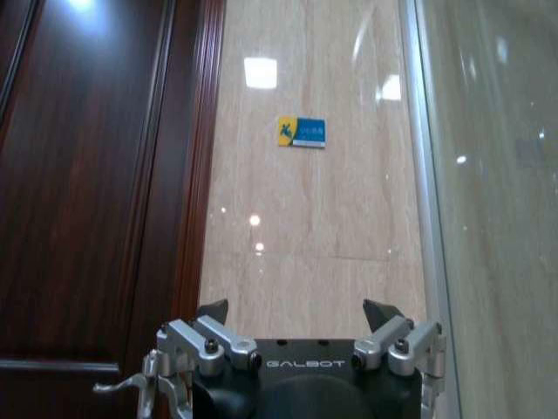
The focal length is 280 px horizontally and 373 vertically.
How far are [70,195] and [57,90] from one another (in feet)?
0.862

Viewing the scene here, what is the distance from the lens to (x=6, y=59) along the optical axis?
0.837 metres

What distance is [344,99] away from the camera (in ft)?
2.449

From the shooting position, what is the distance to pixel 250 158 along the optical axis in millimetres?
696

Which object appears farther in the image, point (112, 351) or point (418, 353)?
point (112, 351)

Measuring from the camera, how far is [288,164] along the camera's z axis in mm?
696

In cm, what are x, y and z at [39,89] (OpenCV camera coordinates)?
(-71.2, -27.3, 82.2)

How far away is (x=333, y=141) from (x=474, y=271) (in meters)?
0.395

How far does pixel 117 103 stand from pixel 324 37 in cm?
61.7

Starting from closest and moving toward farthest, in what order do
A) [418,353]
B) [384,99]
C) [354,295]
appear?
[418,353] < [354,295] < [384,99]

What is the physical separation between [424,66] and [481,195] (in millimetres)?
289

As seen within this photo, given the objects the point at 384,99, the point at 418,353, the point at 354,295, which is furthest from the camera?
the point at 384,99

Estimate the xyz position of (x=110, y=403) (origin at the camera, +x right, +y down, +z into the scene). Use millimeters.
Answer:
(-394, 325, 640)

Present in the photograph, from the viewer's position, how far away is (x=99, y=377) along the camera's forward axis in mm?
651

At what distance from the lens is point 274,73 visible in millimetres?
754

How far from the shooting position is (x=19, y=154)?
2.534 feet

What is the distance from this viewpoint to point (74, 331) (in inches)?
26.55

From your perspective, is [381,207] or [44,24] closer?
[381,207]

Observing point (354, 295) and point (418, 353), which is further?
point (354, 295)

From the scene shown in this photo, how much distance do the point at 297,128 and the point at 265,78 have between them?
0.459 feet

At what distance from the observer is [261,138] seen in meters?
0.710

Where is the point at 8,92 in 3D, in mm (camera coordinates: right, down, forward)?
(-792, -262, 812)

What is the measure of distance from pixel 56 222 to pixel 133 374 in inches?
14.53
